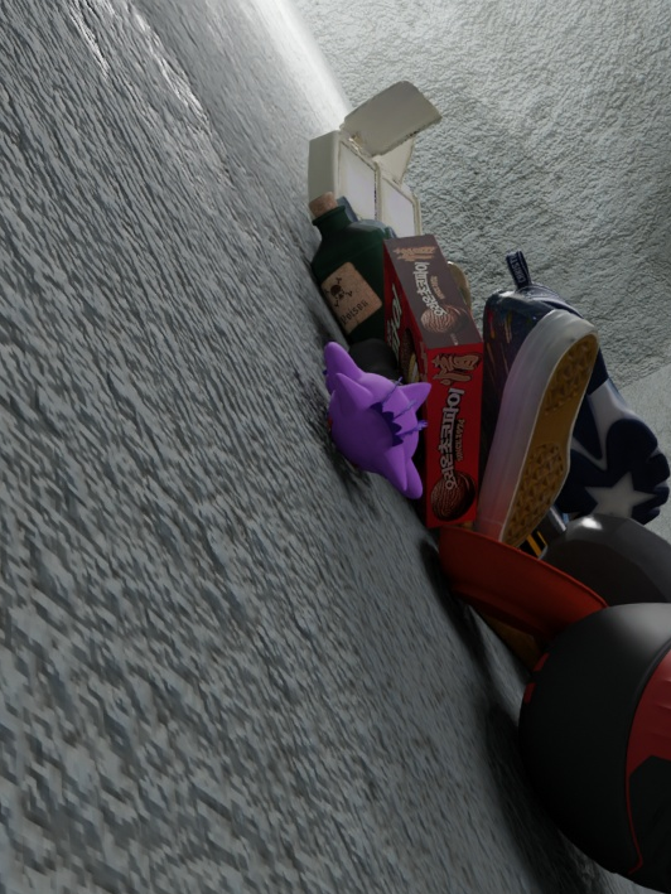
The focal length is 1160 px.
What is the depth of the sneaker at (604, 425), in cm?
102.0
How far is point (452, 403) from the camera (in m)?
0.785
